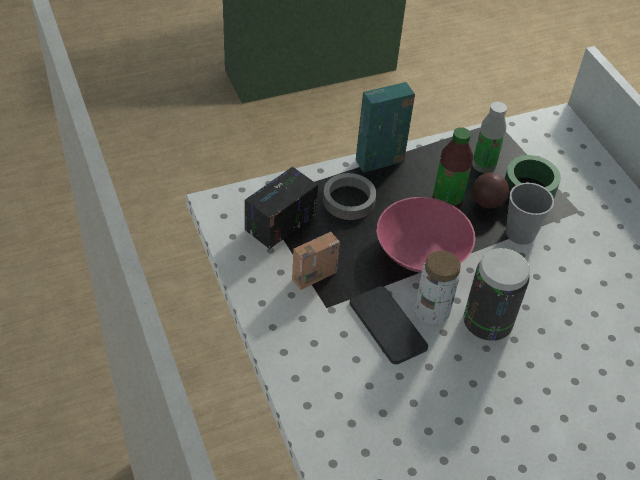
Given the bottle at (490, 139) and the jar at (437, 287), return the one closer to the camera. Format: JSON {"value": "jar"}
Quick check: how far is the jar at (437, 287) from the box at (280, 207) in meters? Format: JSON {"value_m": 0.31}
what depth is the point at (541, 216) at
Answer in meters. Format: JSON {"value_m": 1.63}
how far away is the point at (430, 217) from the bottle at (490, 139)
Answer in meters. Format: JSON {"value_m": 0.19}
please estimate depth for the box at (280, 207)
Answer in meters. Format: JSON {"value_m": 1.62}
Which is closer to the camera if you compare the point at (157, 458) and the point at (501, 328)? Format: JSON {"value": "point at (157, 458)"}
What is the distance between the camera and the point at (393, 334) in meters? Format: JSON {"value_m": 1.54}
